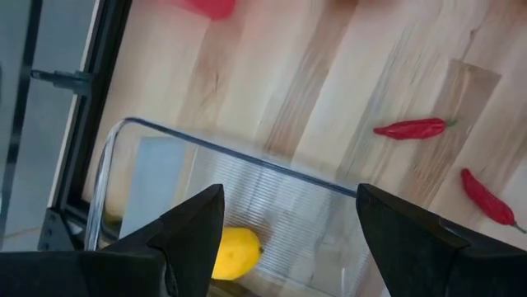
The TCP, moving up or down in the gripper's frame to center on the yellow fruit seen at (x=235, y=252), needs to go 0.11m down.
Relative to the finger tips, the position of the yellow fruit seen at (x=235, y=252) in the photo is lower.
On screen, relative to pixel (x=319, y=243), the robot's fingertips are higher.
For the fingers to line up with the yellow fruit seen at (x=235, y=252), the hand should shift 0.04m left.
